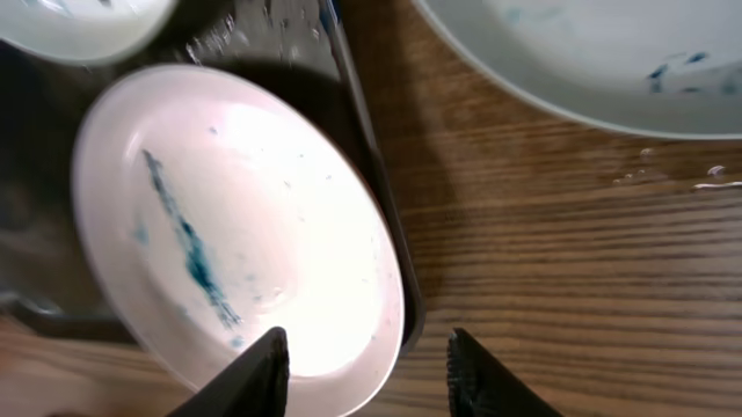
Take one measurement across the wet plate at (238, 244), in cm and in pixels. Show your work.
True span ~ 18.8 cm
Edges: (91, 110), (385, 379)
Span in the image = sqrt((385 - 91)**2 + (379 - 110)**2) = 398 px
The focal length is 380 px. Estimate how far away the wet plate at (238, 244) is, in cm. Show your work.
Distance from the camera = focal length * true span / span in the image = 380 * 18.8 / 398 = 17.9 cm
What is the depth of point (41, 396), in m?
0.43
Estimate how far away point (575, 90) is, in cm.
12.1
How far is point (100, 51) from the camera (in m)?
0.16
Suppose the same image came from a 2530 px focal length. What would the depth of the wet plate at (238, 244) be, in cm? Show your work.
Distance from the camera = focal length * true span / span in the image = 2530 * 18.8 / 398 = 119.5 cm
